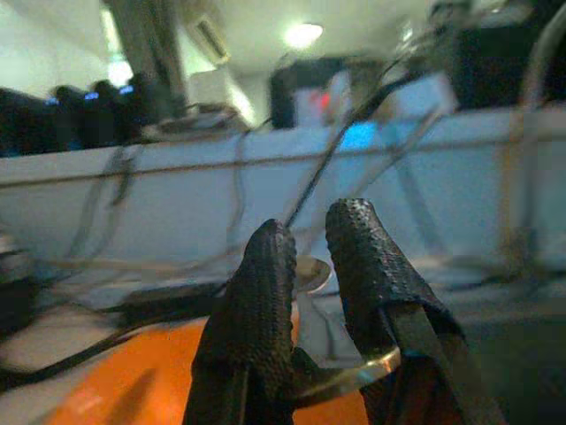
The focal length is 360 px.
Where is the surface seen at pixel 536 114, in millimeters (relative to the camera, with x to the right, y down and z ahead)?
(303, -120, 430)

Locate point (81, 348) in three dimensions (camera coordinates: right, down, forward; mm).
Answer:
(-234, 154, 405)

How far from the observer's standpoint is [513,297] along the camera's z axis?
457mm

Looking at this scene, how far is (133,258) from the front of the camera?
1.682ft

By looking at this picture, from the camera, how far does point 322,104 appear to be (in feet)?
1.64

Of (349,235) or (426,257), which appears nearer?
(349,235)

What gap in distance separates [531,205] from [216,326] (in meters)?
0.51

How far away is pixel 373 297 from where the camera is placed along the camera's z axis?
63 millimetres

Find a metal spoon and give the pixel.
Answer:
(313, 274)

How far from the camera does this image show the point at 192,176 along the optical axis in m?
0.50

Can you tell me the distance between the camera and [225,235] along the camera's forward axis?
1.642 ft

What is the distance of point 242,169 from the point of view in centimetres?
49.0

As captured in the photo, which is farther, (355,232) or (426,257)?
(426,257)

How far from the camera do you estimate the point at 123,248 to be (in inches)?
20.18

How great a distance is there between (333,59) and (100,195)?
379 millimetres

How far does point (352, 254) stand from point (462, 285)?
489 mm

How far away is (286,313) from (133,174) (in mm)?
490
